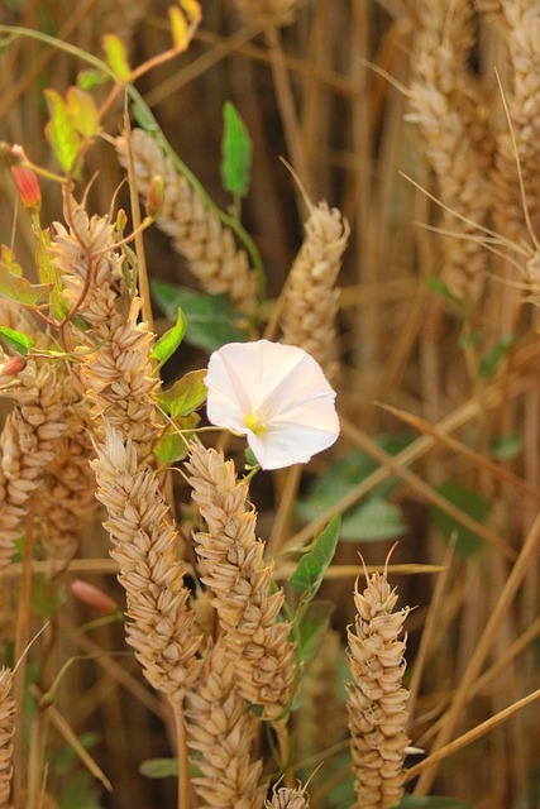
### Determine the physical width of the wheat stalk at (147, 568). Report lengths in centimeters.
1.6 centimeters

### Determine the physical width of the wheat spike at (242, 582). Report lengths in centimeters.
1.5 centimeters

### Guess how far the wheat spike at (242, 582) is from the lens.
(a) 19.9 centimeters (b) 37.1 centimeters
b

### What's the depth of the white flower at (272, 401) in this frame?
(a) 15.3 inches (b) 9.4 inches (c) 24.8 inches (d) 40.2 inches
a

